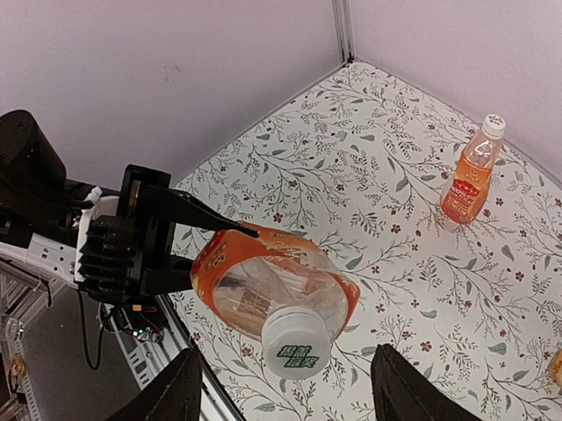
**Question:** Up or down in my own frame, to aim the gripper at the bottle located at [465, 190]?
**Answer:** Go down.

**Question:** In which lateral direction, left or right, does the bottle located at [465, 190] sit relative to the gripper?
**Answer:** Right, I think.

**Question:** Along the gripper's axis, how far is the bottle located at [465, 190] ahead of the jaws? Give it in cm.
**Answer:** Close to 27.6 cm.

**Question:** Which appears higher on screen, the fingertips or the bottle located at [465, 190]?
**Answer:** In the image, the bottle located at [465, 190] appears higher than the fingertips.

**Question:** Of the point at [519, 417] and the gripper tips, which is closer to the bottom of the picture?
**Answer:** The point at [519, 417] is closer to the bottom edge than the gripper tips.

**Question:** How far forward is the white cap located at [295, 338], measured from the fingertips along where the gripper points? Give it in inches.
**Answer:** Something like 0.7 in.

